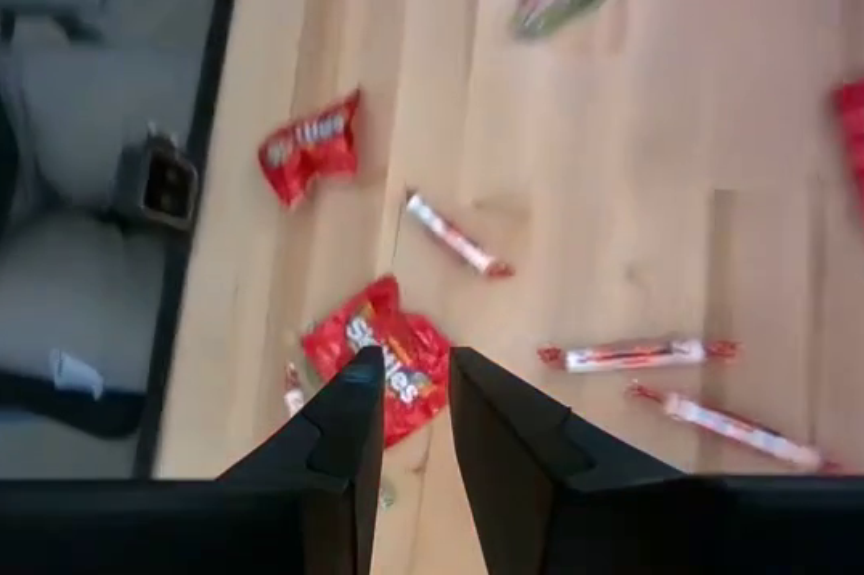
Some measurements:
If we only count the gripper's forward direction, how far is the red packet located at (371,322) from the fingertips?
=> About 18.1 cm.
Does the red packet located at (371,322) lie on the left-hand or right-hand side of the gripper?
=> left
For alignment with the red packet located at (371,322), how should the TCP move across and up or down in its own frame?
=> 1.4 cm to the left, then 7.1 cm down.
